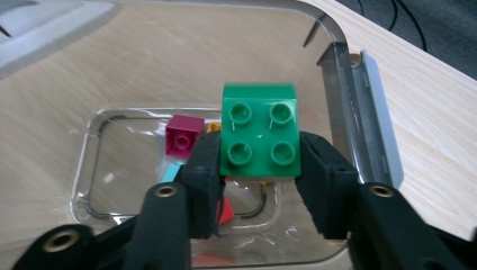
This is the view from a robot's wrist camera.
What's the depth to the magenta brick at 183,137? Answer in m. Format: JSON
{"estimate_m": 0.234}
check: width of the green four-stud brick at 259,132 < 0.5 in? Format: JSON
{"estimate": false}
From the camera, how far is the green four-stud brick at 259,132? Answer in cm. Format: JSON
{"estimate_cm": 9.6}
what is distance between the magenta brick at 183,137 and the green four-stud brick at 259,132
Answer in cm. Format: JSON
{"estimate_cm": 15.1}
